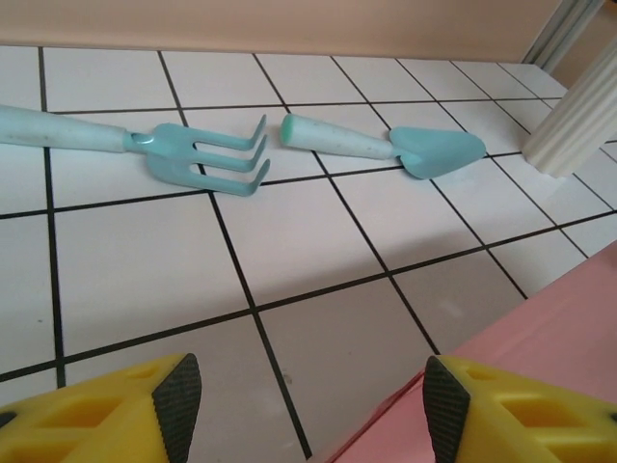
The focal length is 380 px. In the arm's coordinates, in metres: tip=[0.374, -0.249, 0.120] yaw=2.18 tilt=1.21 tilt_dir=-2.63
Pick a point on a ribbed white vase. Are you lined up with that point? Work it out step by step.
Ribbed white vase: pixel (578, 126)
Going straight down, the gripper lands: below the picture
Error right in the picture ≈ 0.282 m
Error up in the picture ≈ 0.289 m
Picture right, in the arm's axes = (cos(yaw), sin(yaw)) = (cos(2.18), sin(2.18)) = (-0.572, 0.820)
Picture up, in the arm's axes = (-sin(yaw), cos(yaw)) = (-0.820, -0.572)
Move = error right × picture right + error up × picture up = 0.282 × (-0.572, 0.820) + 0.289 × (-0.820, -0.572) = (-0.398, 0.066) m
Target = tip + move = (0.374, -0.249) + (-0.398, 0.066) = (-0.024, -0.183) m
Distance to move = √((-0.398)² + 0.066²) = 0.403 m
Lined up (within 0.02 m)? 0.403 ≥ 0.02, so no
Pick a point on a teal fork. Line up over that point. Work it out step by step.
Teal fork: pixel (207, 155)
Going straight down, the gripper lands: below the picture
Error right in the picture ≈ -0.054 m
Error up in the picture ≈ 0.202 m
Picture right, in the arm's axes = (cos(yaw), sin(yaw)) = (cos(2.18), sin(2.18)) = (-0.572, 0.820)
Picture up, in the arm's axes = (-sin(yaw), cos(yaw)) = (-0.820, -0.572)
Move = error right × picture right + error up × picture up = -0.054 × (-0.572, 0.820) + 0.202 × (-0.820, -0.572) = (-0.135, -0.160) m
Target = tip + move = (0.374, -0.249) + (-0.135, -0.160) = (0.239, -0.409) m
Distance to move = √((-0.135)² + (-0.160)²) = 0.209 m
Lined up to begin with (within 0.02 m)? 0.209 ≥ 0.02, so no
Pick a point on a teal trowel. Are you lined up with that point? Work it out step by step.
Teal trowel: pixel (405, 149)
Going straight down, the gripper lands: below the picture
Error right in the picture ≈ 0.117 m
Error up in the picture ≈ 0.261 m
Picture right, in the arm's axes = (cos(yaw), sin(yaw)) = (cos(2.18), sin(2.18)) = (-0.572, 0.820)
Picture up, in the arm's axes = (-sin(yaw), cos(yaw)) = (-0.820, -0.572)
Move = error right × picture right + error up × picture up = 0.117 × (-0.572, 0.820) + 0.261 × (-0.820, -0.572) = (-0.281, -0.053) m
Target = tip + move = (0.374, -0.249) + (-0.281, -0.053) = (0.093, -0.302) m
Distance to move = √((-0.281)² + (-0.053)²) = 0.286 m
Lined up (within 0.02 m)? 0.286 ≥ 0.02, so no
